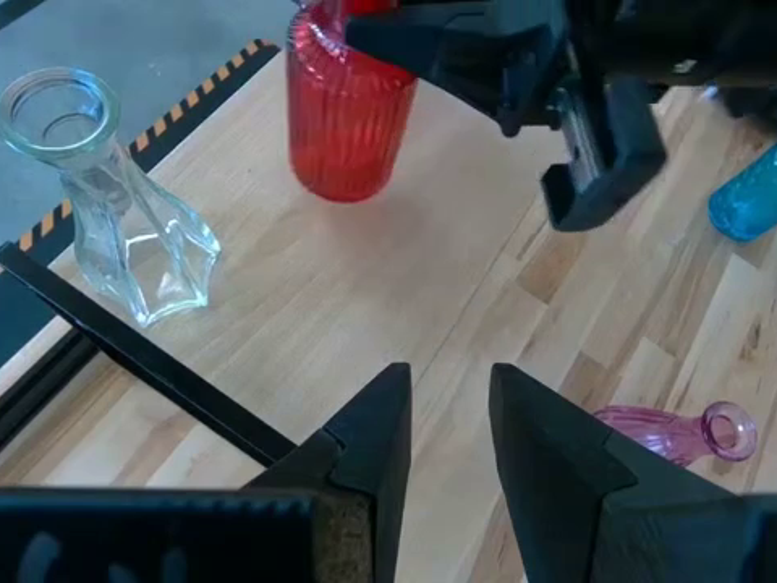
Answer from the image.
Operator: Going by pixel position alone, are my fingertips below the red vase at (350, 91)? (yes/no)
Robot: yes
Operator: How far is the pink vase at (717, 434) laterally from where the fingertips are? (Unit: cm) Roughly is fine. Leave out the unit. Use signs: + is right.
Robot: 17
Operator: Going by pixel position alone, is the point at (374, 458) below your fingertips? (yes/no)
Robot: yes
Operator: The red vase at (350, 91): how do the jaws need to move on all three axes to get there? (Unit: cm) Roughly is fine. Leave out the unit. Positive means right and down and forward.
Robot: (-4, -6, 14)
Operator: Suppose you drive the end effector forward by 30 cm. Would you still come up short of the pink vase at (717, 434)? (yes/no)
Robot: no
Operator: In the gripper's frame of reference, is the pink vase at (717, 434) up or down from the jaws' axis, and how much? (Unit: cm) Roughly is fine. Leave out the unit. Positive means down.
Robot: 13
